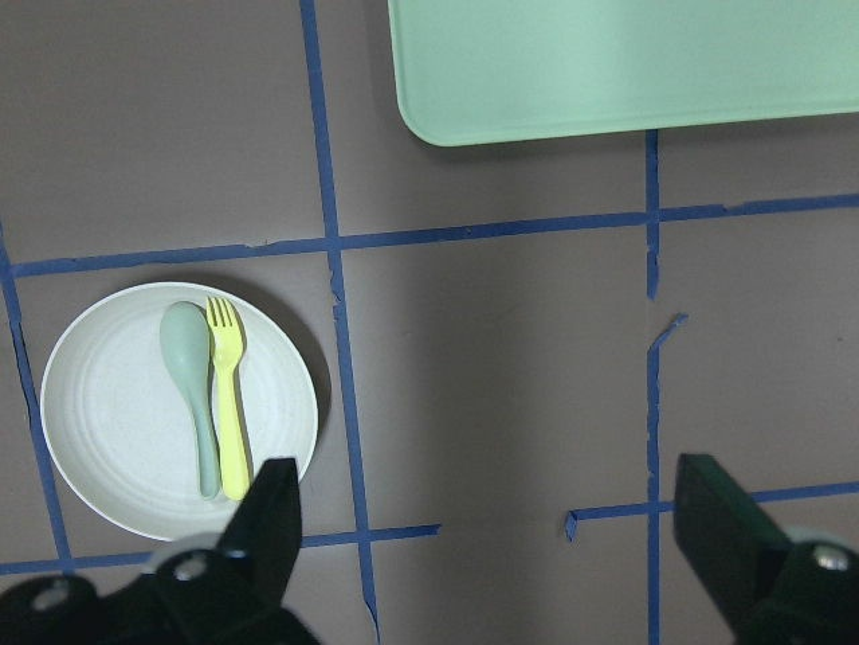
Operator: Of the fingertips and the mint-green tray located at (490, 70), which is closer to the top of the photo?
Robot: The mint-green tray located at (490, 70) is nearer the top of the photo than the fingertips.
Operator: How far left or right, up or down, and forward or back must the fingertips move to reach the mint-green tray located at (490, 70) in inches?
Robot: 0.7 inches to the right, 6.0 inches up and 12.7 inches forward, gripper frame.
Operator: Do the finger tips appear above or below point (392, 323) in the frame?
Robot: In the frame, the finger tips are below point (392, 323).
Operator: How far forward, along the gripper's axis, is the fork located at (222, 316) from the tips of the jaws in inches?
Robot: It's 11.8 inches.
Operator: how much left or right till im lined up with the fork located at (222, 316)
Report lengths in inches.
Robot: Approximately 7.0 inches to the left.
